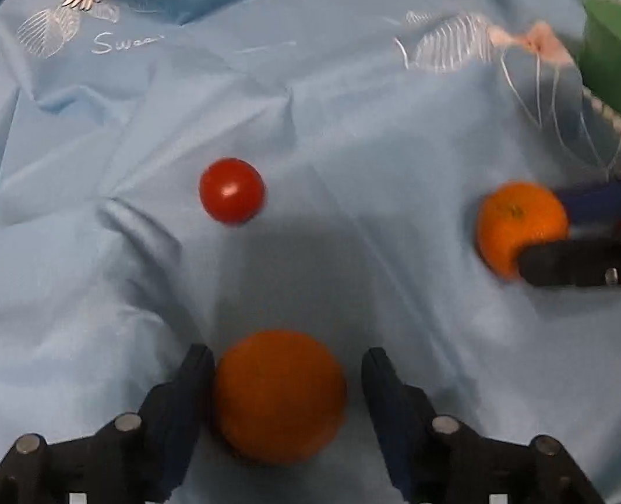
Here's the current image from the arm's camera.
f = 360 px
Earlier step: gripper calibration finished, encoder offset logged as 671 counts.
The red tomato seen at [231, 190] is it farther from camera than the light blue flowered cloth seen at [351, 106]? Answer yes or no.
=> No
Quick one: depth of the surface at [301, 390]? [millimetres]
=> Around 95 millimeters
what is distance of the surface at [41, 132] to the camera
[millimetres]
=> Around 241 millimeters
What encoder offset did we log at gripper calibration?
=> 671 counts
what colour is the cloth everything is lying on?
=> The cloth is light blue.
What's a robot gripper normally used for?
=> It's used for grasping, holding and moving objects.
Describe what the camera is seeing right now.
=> Some small round produce sits on a wrinkled fabric surface, with one piece between the near gripper's fingers and another by a second dark gripper on the right.
